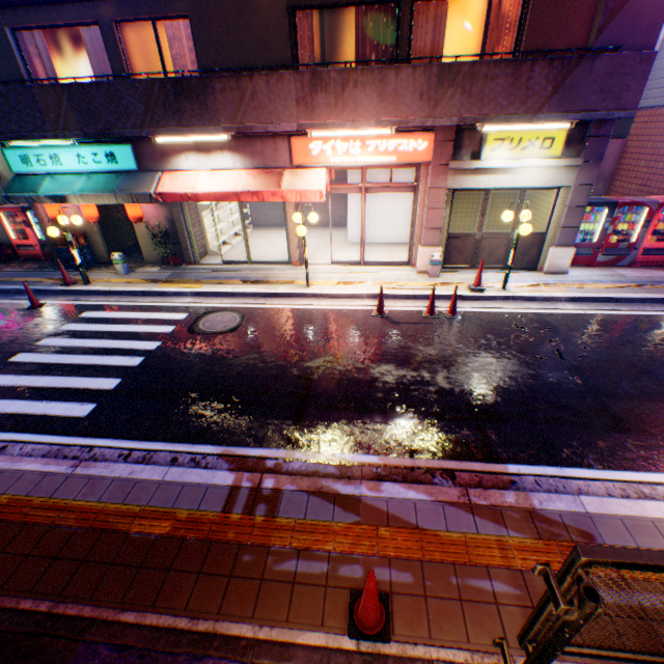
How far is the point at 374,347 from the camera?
7.74 m

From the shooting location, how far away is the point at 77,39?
31.3 ft

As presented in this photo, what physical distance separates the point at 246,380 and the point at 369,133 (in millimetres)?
7165

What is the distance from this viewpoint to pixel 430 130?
9203 millimetres

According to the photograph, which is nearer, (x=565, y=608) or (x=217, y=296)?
(x=565, y=608)

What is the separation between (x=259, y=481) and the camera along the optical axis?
14.9 ft

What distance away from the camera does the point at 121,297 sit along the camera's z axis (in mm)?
10617

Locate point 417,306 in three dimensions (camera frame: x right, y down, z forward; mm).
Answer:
(2441, -725, 9469)

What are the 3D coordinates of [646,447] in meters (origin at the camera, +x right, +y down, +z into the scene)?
(4.84, 1.78, 5.10)

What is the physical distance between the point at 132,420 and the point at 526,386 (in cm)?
734

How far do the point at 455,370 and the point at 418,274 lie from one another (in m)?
4.98

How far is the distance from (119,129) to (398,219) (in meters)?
9.70

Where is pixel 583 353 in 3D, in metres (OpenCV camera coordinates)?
(5.51, 0.47, 7.28)

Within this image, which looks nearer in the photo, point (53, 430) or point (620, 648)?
point (620, 648)

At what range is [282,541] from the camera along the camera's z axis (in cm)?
387

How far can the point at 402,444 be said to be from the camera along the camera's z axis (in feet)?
17.4

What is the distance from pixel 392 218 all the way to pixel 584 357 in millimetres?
8812

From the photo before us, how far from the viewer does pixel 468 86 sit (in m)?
7.79

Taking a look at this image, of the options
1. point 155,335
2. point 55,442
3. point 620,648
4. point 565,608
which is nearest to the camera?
point 565,608

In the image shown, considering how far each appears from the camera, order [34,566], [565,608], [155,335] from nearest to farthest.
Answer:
1. [565,608]
2. [34,566]
3. [155,335]

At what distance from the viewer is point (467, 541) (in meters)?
3.81

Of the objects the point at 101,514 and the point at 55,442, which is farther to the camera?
the point at 55,442

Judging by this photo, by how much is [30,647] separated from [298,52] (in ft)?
39.7
